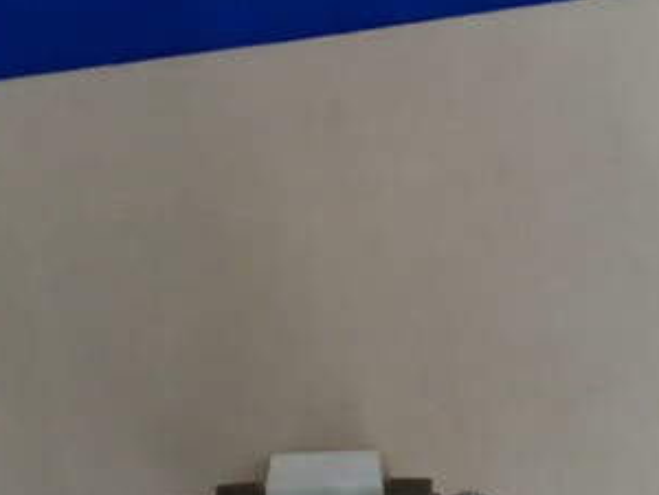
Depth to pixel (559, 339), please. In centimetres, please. The camera depth at pixel (559, 339) is 28.0 centimeters.
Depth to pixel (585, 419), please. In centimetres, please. The camera depth at pixel (585, 419) is 28.1 centimeters.
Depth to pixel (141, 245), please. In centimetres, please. The camera depth at pixel (141, 245) is 27.9 centimeters.
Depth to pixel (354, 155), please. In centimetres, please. The camera depth at pixel (354, 155) is 27.8 centimeters.
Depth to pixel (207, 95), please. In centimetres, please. The camera depth at pixel (207, 95) is 27.7 centimeters.
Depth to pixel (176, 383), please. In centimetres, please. The camera depth at pixel (176, 383) is 28.1 centimeters.
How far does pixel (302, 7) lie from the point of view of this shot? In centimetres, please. Pixel (302, 7) is at a depth of 27.8 centimeters.
